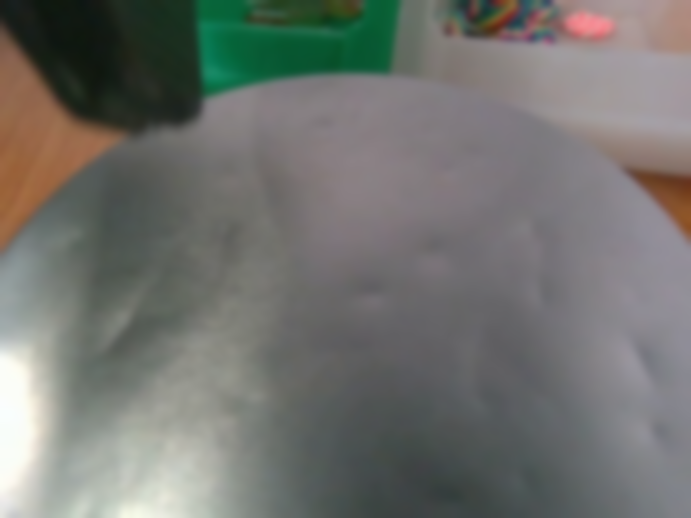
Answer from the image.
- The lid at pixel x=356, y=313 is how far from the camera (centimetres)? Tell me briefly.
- Its depth is about 4.5cm.
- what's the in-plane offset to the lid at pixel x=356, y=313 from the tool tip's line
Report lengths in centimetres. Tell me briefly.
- Move 0.1cm to the right and 4.7cm up to align with the lid at pixel x=356, y=313.
